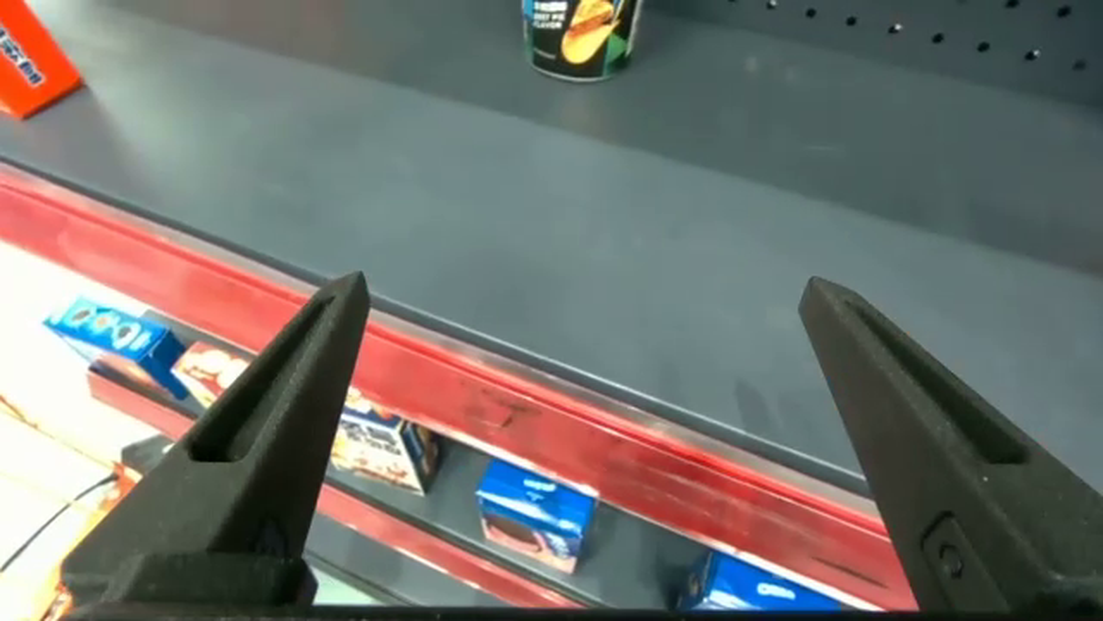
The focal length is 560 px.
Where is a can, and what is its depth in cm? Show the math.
Location: (579, 31)
Edge pixels: (526, 40), (633, 40)
Apparent size = 633 - 526 = 107 px
Real size ≈ 6.6 cm
Depth = focal length × real size / apparent size = 560 × 6.6 / 107 = 34.5 cm
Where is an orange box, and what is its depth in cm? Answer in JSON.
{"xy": [40, 76], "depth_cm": 30.4}
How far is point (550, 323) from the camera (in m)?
0.25
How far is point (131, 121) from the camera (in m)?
0.31
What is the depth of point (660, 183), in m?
0.30
